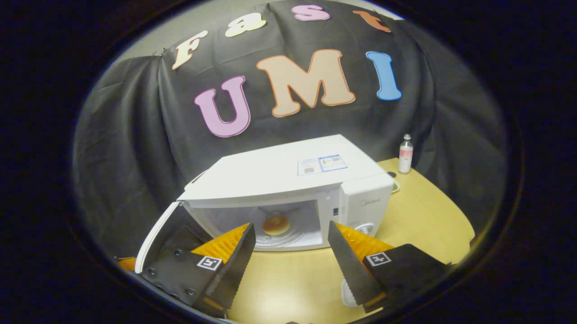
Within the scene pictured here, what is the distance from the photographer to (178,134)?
0.622 meters

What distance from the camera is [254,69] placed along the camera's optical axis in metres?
0.466

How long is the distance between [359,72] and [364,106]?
0.608ft

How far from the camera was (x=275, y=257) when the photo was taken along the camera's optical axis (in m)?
0.328

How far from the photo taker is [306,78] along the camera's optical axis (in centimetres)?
48.0

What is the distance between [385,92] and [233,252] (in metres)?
0.777

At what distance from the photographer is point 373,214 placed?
0.647 feet

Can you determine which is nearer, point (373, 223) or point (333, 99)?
point (373, 223)

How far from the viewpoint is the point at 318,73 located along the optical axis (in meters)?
0.465

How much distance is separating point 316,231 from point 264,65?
0.701 m

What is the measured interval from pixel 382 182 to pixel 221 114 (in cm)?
65.8

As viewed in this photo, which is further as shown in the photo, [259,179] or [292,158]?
[292,158]

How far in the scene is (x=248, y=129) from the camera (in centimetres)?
60.0

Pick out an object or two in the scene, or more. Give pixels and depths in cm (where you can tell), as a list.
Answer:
- wooden table [423, 211]
- small bottle [405, 154]: 45.3 cm
- white microwave [288, 173]: 25.2 cm

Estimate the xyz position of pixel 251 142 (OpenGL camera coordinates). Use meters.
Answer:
(-0.165, 0.120, -0.631)

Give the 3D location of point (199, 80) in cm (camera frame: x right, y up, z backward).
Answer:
(-43.1, 47.2, -48.4)

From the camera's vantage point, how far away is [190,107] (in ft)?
1.804

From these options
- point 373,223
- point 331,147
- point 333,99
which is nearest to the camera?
point 373,223
